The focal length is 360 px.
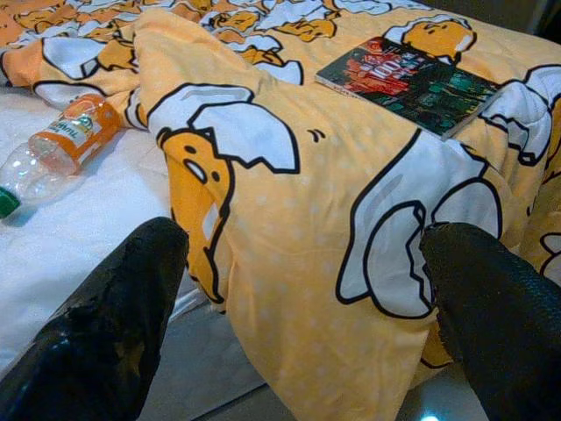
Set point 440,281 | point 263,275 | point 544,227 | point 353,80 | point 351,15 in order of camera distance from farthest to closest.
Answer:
point 351,15 → point 544,227 → point 353,80 → point 263,275 → point 440,281

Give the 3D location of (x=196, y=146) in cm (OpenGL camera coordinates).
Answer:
(-7.7, 6.0, -34.7)

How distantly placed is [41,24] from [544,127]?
3.566 feet

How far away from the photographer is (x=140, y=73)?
16.84 inches

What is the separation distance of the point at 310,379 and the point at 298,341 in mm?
50

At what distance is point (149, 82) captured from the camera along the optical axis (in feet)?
1.32

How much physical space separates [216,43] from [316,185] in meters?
0.28

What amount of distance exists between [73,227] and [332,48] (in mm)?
449

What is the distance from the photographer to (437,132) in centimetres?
39.4

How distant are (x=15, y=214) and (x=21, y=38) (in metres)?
0.68

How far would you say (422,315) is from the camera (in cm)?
38.8

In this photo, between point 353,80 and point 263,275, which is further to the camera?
point 353,80

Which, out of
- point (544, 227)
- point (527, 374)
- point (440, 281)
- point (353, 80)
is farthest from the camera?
point (544, 227)

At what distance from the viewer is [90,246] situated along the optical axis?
1.130 ft

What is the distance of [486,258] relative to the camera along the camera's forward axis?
0.255 feet

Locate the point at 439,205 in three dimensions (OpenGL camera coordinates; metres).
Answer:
(0.169, 0.003, -0.375)

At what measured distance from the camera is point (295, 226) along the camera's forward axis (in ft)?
1.08

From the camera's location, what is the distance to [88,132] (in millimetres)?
414

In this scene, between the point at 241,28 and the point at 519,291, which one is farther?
the point at 241,28

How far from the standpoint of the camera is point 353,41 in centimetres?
58.1

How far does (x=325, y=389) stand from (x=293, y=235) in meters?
0.17

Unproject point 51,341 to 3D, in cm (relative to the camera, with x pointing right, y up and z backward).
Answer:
(-3.4, -2.0, -5.5)

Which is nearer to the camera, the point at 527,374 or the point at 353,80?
the point at 527,374
